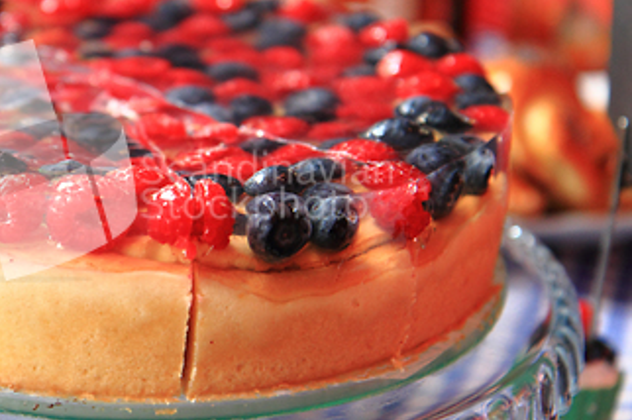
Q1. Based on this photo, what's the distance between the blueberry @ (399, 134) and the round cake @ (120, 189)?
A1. Approx. 10.1 centimetres.

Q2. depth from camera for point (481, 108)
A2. Approx. 48.9 centimetres.

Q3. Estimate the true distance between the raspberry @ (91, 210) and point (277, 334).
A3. Approx. 6.6 centimetres.

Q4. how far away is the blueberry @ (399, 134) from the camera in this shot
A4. Approx. 46.4 centimetres.

